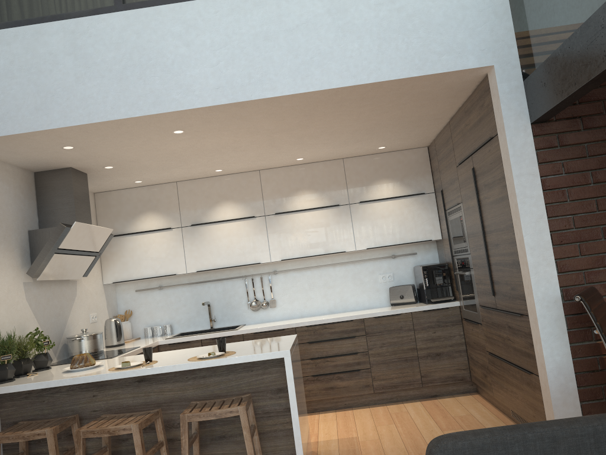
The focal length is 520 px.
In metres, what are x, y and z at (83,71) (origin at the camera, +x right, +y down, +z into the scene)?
(-1.40, -0.99, 3.34)

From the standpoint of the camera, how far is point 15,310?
3779 millimetres

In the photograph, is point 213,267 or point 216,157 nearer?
point 216,157

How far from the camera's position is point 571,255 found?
10.2 ft

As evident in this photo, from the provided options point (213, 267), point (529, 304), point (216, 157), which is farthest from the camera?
point (213, 267)

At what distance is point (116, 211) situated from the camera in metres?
5.38

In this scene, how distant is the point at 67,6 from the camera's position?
11.3 feet

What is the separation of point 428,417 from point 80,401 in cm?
266

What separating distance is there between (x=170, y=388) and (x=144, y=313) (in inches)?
94.2

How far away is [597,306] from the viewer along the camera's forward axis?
2.82 m

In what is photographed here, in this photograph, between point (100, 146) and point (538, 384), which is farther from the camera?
point (100, 146)

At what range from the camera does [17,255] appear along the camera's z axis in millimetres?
3900

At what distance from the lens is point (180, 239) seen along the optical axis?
533cm

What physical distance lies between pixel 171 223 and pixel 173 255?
0.33 metres

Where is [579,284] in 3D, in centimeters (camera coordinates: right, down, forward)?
(164, 34, 310)

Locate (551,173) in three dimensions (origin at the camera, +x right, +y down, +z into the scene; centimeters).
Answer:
(150, -33, 316)

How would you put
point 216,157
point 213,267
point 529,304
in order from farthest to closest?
point 213,267 → point 216,157 → point 529,304

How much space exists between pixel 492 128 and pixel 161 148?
243 cm

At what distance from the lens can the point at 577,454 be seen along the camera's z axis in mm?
1776

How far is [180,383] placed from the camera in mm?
3364

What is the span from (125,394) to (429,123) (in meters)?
3.12

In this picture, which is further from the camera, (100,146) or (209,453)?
(100,146)

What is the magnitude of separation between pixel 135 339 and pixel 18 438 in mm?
2392
